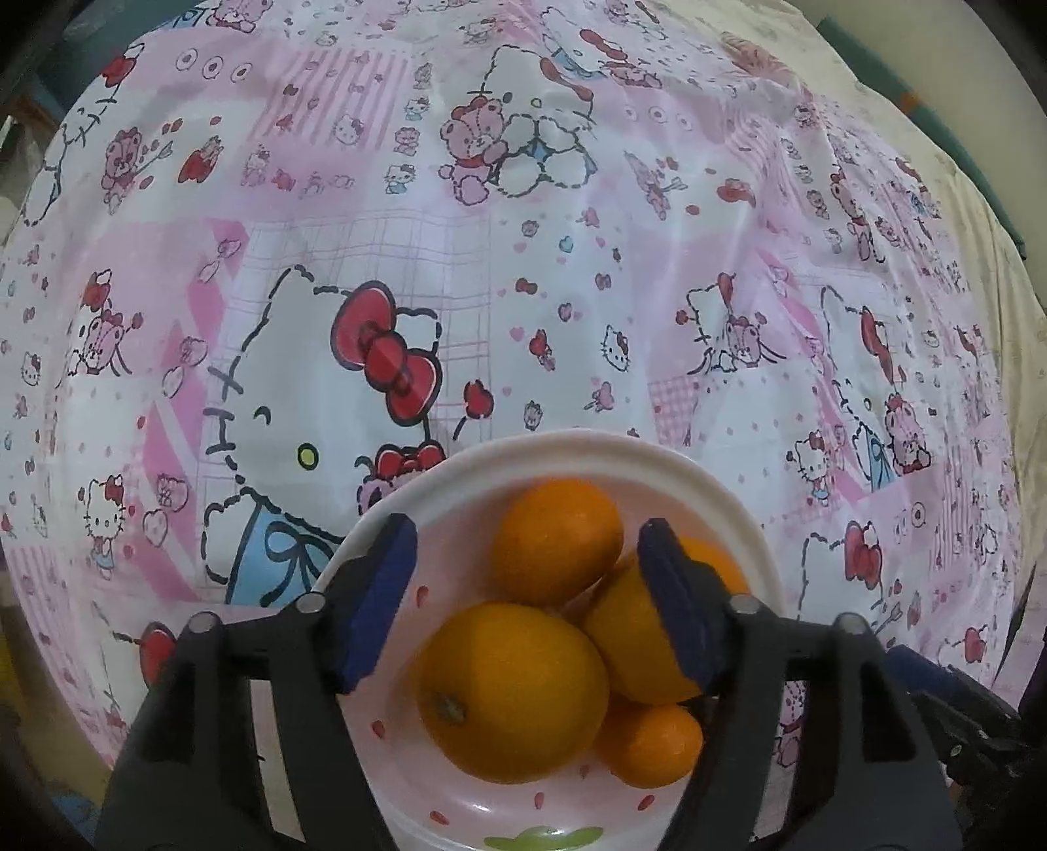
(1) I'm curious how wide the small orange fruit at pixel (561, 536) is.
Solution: 4.4 cm
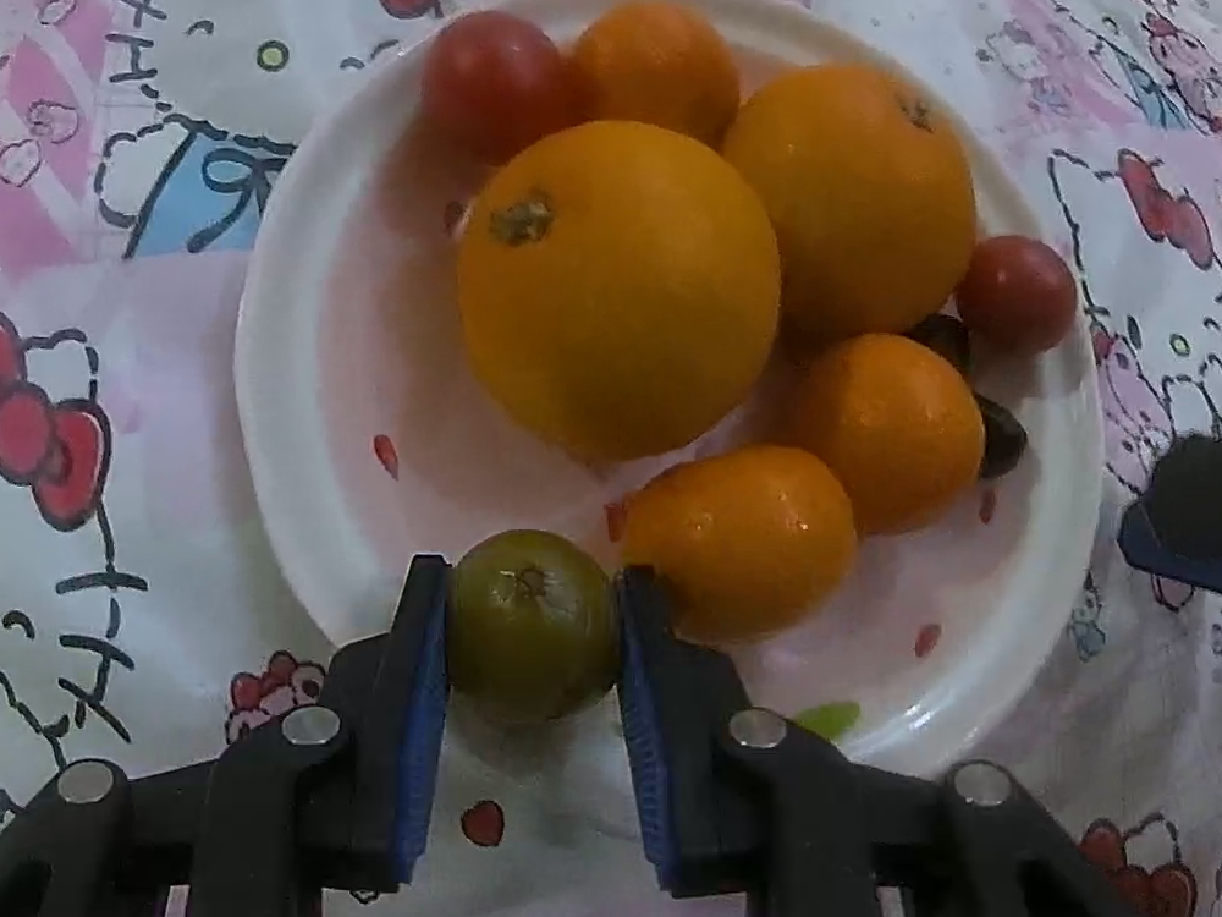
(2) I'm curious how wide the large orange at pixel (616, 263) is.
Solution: 5.6 cm
